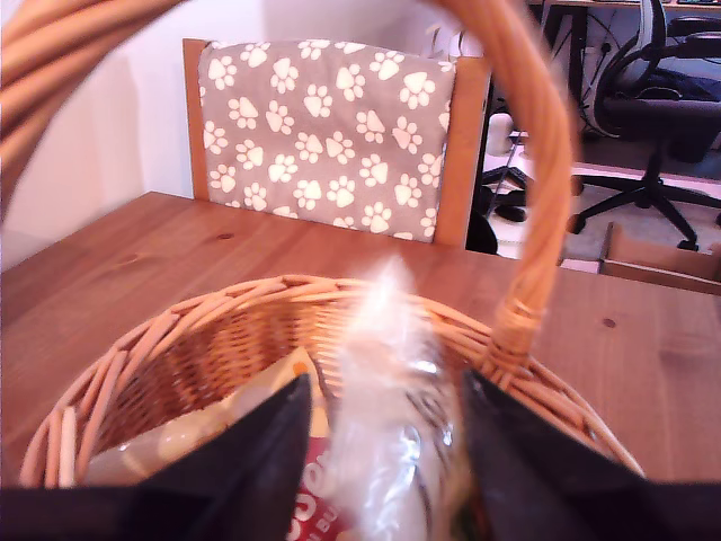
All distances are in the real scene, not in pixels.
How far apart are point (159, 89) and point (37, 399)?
0.40m

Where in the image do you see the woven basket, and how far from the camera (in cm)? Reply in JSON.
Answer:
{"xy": [203, 351], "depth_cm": 24.0}

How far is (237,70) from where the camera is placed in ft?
1.73

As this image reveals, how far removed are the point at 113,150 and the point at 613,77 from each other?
1.77m

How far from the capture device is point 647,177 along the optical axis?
6.722ft

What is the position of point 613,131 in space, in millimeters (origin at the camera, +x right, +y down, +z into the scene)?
(926, -549, 1935)

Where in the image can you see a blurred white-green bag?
(389, 427)

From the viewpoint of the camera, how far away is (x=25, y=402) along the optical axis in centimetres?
33.5

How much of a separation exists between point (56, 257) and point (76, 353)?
6.32 inches

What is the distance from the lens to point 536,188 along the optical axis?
0.16 m

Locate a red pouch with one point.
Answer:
(310, 495)

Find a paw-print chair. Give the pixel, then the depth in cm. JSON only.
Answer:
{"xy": [327, 136], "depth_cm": 52.1}

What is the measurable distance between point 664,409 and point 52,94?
361 mm

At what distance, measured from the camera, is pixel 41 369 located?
0.36m

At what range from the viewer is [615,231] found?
6.264 feet

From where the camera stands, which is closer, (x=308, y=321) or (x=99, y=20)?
(x=99, y=20)

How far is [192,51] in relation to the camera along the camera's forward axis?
54.8 centimetres

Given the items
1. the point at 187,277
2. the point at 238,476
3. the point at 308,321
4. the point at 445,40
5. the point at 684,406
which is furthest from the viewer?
the point at 445,40

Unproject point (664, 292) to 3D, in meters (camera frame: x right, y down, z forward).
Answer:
(0.254, 0.013, 0.440)

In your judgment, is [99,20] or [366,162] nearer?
[99,20]

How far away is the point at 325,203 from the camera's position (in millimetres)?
547
